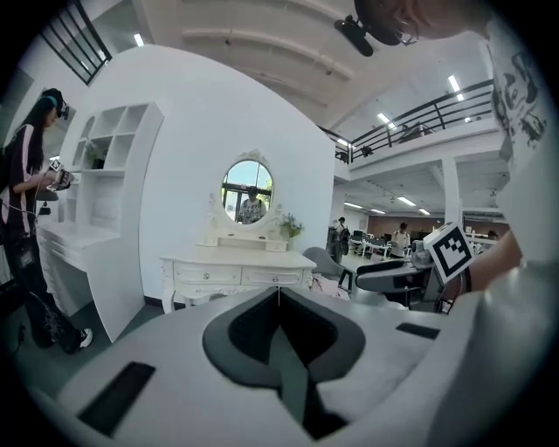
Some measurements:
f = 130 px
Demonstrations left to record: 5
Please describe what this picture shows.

A wide-angle view from a gripper shows a bright indoor space with a white dressing table and oval mirror against a white wall, a white shelving unit with a person standing beside it on the left, and an open office area with a railed upper level on the right.

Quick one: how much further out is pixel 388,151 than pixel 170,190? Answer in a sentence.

My estimate is 1313 millimeters.

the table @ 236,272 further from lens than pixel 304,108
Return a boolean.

False

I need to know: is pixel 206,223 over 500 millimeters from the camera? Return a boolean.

True

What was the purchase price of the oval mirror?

The photo cannot show that.

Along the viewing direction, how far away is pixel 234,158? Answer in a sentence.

It's 1052 millimeters away.

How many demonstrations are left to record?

There are 5 demonstrations left to record.

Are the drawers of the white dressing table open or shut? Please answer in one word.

Shut

